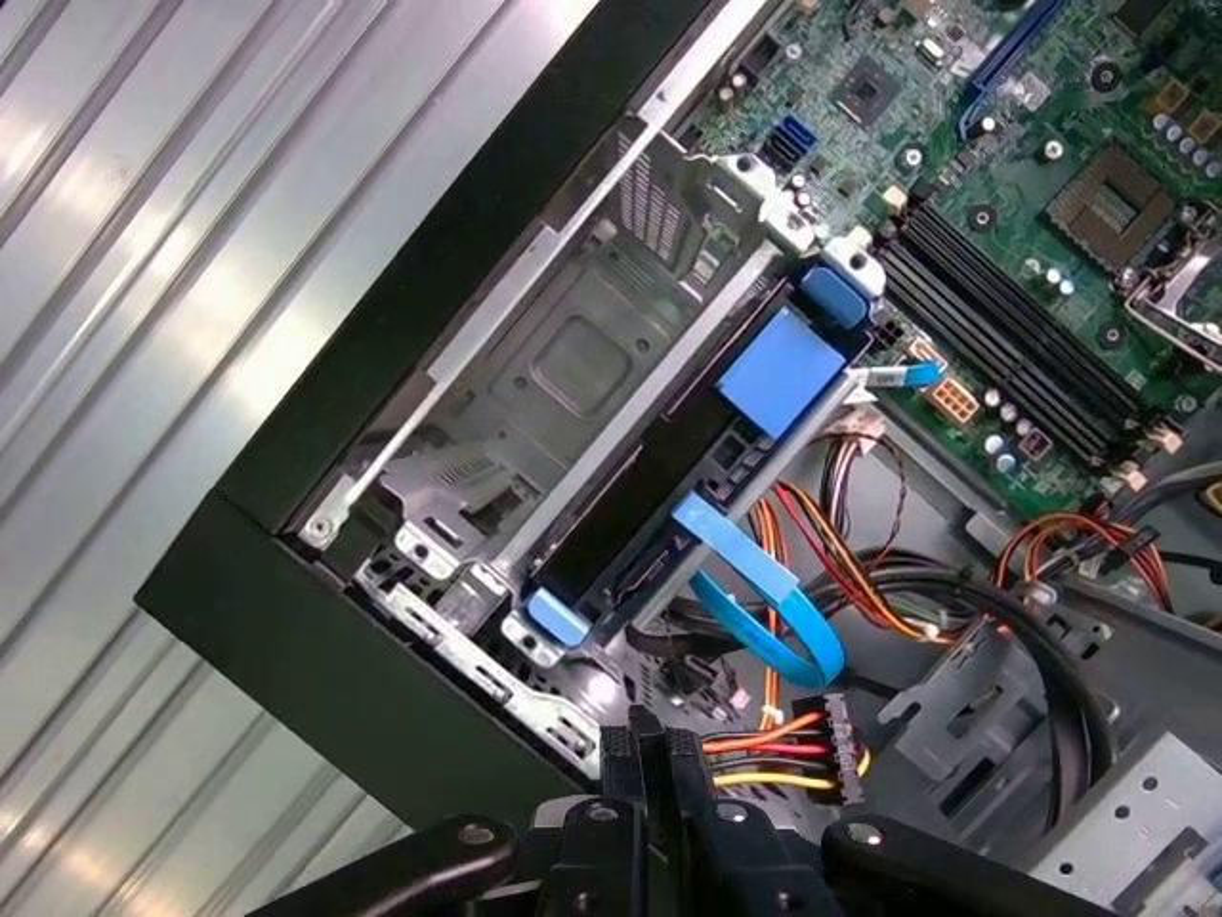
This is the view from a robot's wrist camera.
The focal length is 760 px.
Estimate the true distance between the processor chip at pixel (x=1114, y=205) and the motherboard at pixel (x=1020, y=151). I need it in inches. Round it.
2 inches or so.

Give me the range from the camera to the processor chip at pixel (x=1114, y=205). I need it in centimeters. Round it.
It's about 31 centimeters away.

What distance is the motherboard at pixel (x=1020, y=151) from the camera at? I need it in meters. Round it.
Roughly 0.31 meters from the viewpoint.

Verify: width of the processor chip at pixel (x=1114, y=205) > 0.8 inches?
yes

